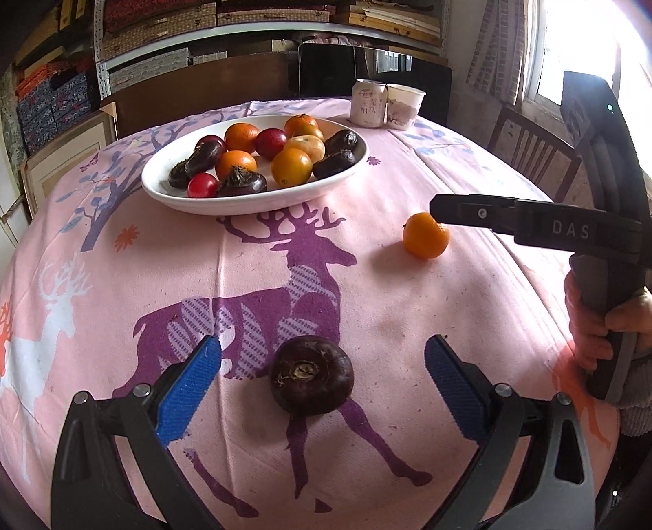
What's the distance between the paper cup @ 403,105 and the drink can @ 368,102?
1: 9.3 centimeters
2: 19.7 centimeters
3: 6.4 centimeters
4: 13.5 centimeters
3: 6.4 centimeters
What's the distance between the spot at pixel 171,150 and the loose orange @ 425,235?
1: 19.5 centimeters
2: 12.1 centimeters
3: 31.5 centimeters
3: 31.5 centimeters
What's the distance between the spot at pixel 355,195 and the spot at pixel 331,193?
1: 0.6 centimeters
2: 1.2 centimeters
3: 2.3 centimeters
3: 2.3 centimeters
What's the distance between the spot at pixel 424,76 and the spot at pixel 354,318?
1: 75.4 centimeters
2: 151.9 centimeters
2: 151.9 centimeters
What's the distance between the spot at pixel 220,320 and the spot at pixel 298,78?
1: 244.6 centimeters
2: 114.3 centimeters
2: 114.3 centimeters
Now determine: the paper cup @ 403,105 or the loose orange @ 425,235, which is farther from the camera?
1: the loose orange
2: the paper cup
2: the paper cup
Find the depth of the drink can @ 368,102.
1: 11.2 centimeters
2: 20.2 centimeters
3: 36.3 centimeters
4: 65.4 centimeters
3: 36.3 centimeters
